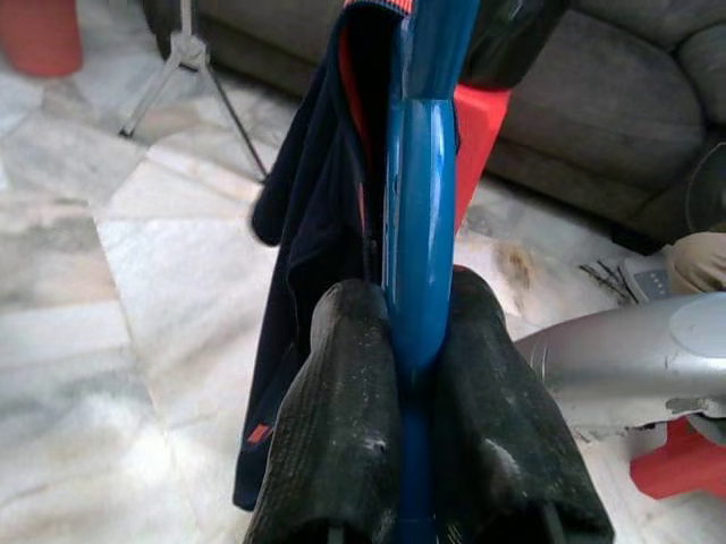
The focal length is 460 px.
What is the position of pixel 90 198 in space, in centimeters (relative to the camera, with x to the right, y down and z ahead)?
(-66.9, -17.5, 110.9)

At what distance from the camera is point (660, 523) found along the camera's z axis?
34.71 inches

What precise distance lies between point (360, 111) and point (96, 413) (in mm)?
887

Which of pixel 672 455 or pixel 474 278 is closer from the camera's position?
pixel 474 278

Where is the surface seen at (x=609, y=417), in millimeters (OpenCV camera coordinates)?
(180, 108, 339)

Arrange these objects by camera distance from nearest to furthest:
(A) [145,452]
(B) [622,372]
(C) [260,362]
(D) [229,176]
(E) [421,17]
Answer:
1. (E) [421,17]
2. (C) [260,362]
3. (B) [622,372]
4. (A) [145,452]
5. (D) [229,176]

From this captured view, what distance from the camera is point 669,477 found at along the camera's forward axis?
34.35 inches

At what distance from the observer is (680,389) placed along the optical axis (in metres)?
0.30

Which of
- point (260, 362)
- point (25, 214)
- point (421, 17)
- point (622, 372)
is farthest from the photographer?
point (25, 214)

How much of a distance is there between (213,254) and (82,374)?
0.36m

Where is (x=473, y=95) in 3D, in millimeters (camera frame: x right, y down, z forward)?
(190, -312, 816)

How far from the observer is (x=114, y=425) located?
2.633 ft

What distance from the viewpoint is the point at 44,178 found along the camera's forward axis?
1.12 metres

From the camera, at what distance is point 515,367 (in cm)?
6.6

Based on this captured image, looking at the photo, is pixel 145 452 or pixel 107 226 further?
pixel 107 226

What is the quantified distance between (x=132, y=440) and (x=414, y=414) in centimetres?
87.4

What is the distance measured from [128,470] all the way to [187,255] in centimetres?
47.1

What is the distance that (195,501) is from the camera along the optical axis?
753 mm

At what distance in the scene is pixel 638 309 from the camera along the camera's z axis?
33.6cm

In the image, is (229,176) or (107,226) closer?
(107,226)

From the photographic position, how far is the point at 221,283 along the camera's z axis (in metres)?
1.03

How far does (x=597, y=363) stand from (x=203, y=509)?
26.83 inches

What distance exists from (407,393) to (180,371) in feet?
2.97
